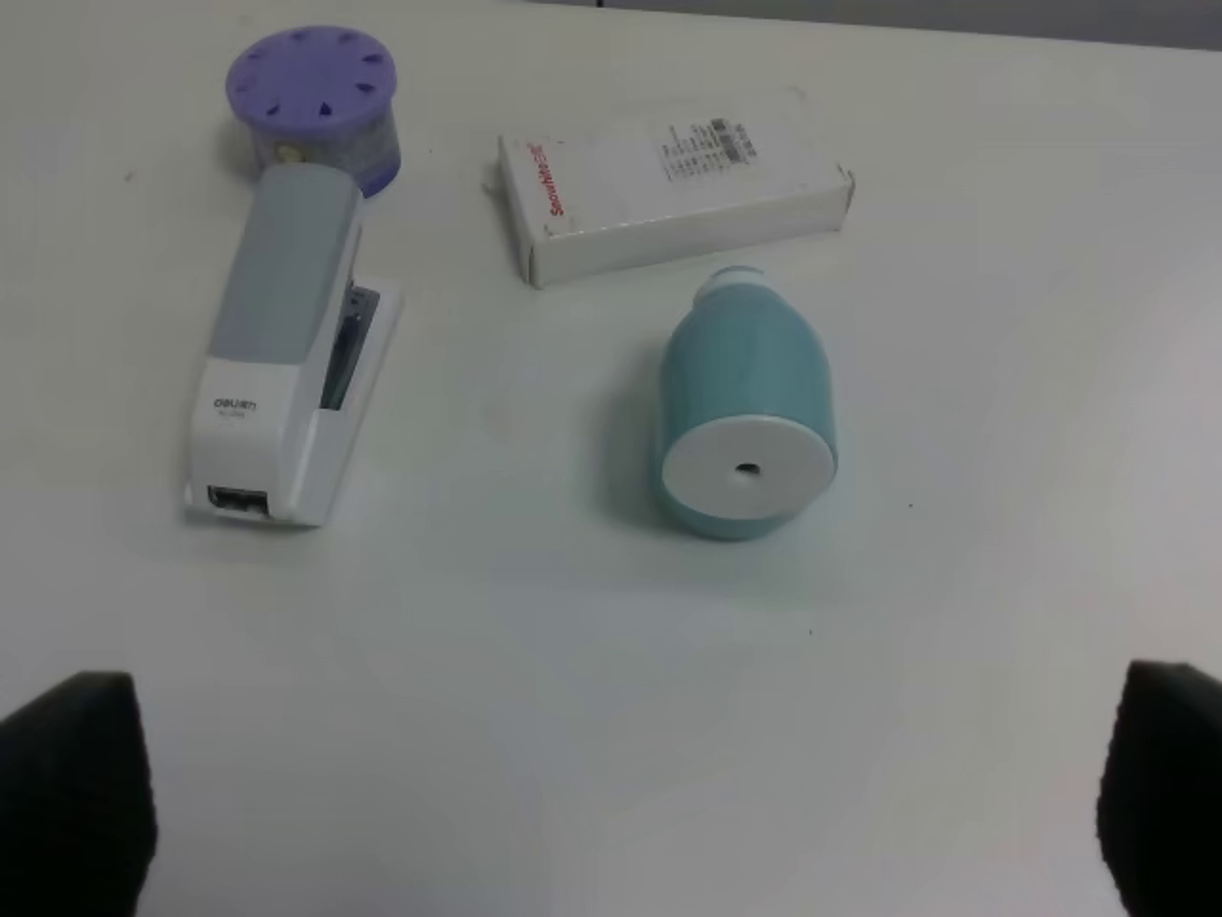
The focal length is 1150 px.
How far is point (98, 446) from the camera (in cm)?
46.8
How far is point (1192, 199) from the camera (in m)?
0.552
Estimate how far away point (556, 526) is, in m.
0.443
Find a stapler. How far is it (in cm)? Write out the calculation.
Location: (302, 329)
Edges: (241, 518), (351, 180)
Apparent size = √((351 − 241)² + (518 − 180)²) = 355 px
Real size ≈ 13.5 cm
Distance = focal length × real size ÷ apparent size = 1150 × 13.5 ÷ 355 = 43.7 cm
